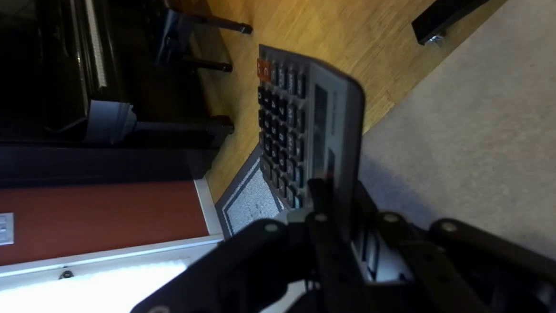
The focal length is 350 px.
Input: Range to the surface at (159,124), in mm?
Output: 2075 millimetres.
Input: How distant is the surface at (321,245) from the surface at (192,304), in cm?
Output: 4.0 centimetres.
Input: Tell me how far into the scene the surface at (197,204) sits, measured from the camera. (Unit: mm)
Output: 2630 millimetres.
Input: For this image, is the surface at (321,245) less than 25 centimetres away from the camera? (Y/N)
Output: Y.
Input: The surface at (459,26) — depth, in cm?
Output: 110.4 centimetres.
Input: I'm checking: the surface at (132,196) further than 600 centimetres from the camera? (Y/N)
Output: N.
